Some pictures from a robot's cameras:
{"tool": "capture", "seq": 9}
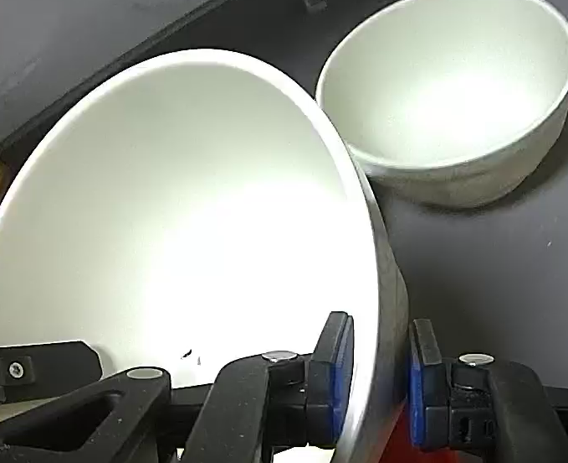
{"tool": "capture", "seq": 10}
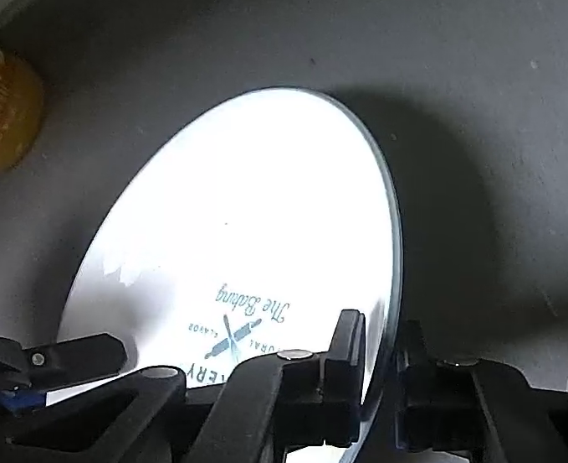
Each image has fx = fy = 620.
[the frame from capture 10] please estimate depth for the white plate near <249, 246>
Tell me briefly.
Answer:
About 8.1 inches.
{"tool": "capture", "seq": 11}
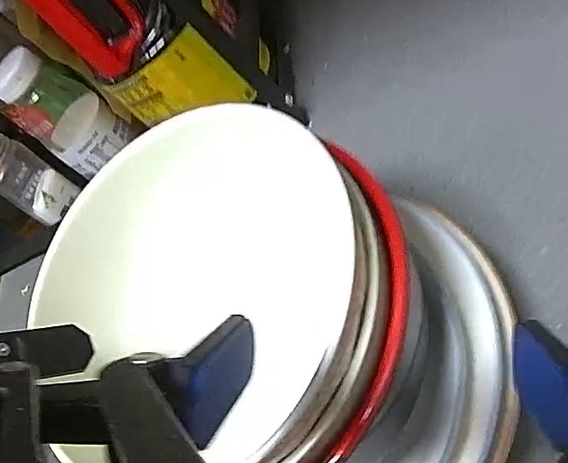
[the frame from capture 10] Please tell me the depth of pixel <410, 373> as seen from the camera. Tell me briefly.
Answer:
Roughly 4.0 inches from the viewpoint.
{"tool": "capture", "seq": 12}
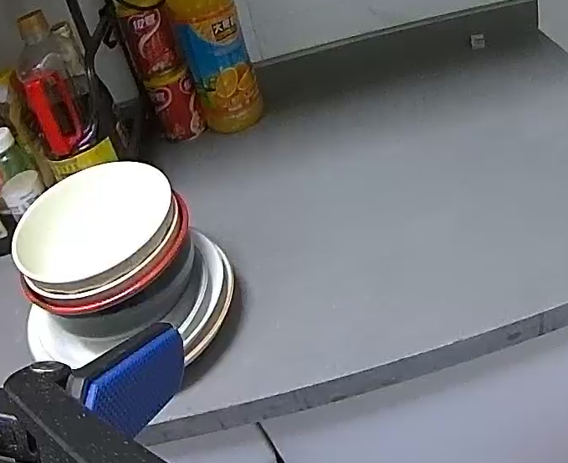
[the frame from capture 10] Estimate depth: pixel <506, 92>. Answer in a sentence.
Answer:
The depth is 8.1 inches.
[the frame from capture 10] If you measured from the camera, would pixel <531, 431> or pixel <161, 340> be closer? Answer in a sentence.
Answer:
Pixel <531, 431> sits closer.
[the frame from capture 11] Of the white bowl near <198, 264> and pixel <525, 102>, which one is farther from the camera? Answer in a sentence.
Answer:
That's pixel <525, 102>.
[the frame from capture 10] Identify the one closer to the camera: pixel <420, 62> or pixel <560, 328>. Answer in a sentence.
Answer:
That would be pixel <560, 328>.
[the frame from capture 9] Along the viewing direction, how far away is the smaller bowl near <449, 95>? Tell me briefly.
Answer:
About 15.1 inches.
